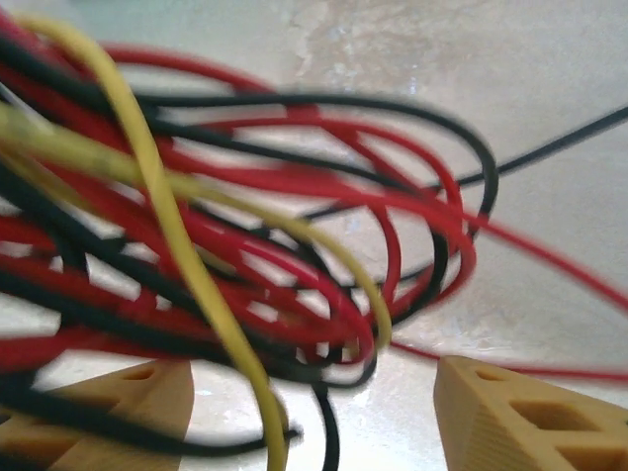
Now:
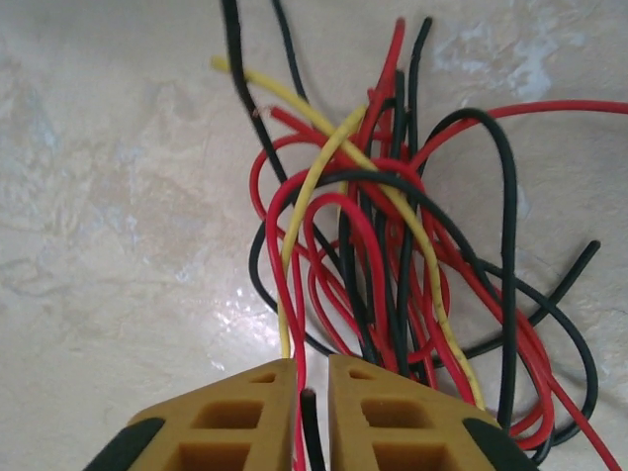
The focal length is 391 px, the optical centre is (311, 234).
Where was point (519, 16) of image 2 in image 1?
[340, 110]
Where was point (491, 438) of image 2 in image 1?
on the gripper
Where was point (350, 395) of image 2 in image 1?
on the gripper
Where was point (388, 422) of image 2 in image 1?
on the gripper
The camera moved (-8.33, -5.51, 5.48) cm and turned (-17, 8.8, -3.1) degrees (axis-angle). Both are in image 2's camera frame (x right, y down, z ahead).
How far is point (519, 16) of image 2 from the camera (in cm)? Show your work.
Match in image 1: (340, 110)
Lens distortion: small
With the camera's turn undone = (340, 110) rotated by (17, -8.8, 3.1) degrees = (290, -35)
Parallax in x = 290 - 519 = -229 px
Pixels from centre = 290 - 311 = -21 px
Depth = (focal length × move right - pixels from centre × move ahead) / parallax = (391 × (-8.33) - (-21) × 5.48) / (-229) = (-3257.03 - (-115.08)) / (-229) = -3141.95 / (-229) = 13.7 cm
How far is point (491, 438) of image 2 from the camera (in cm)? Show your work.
Match in image 1: it moves with the camera, so can't triangulate
Depth by eye ≈ 5.9 cm
